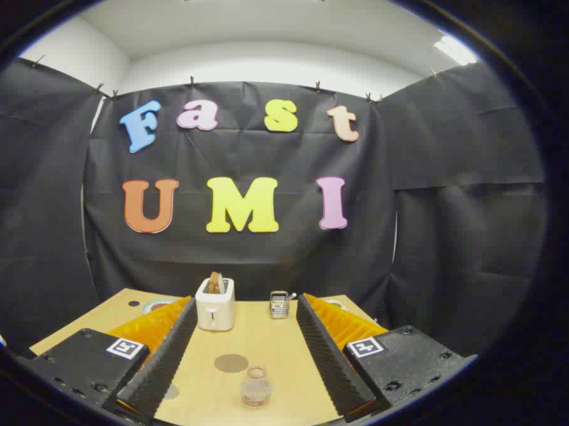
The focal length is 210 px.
**Question:** Which object, pixel (269, 167) or pixel (390, 91), has more distance to the camera? Answer in JSON.
**Answer:** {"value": "pixel (390, 91)"}

**Question:** What distance is pixel (348, 301) from the camera at (centimeters)? Answer in JSON.
**Answer:** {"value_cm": 83.6}

**Question:** Can you see whether pixel (363, 233) or pixel (170, 202) is farther from the camera? Answer in JSON.
**Answer:** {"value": "pixel (363, 233)"}

**Question:** How far from the camera would you say pixel (213, 205) is (centimeters)? Answer in JSON.
**Answer:** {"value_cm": 92.1}

**Question:** I want to know how far pixel (88, 284) is from the camera. Answer in centimeters. Answer in JSON.
**Answer:** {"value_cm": 65.5}

**Question:** Estimate the distance that separates pixel (269, 167) and pixel (348, 301). Answer in centimeters. Answer in JSON.
**Answer:** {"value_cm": 82.7}

**Question:** Tell me the distance between pixel (88, 284) and pixel (170, 202). Answer in centimeters. Answer in JSON.
**Answer:** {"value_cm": 73.5}

**Question:** From pixel (390, 91), how far is pixel (363, 233) (centimeters)? Answer in JSON.
**Answer:** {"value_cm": 141.7}

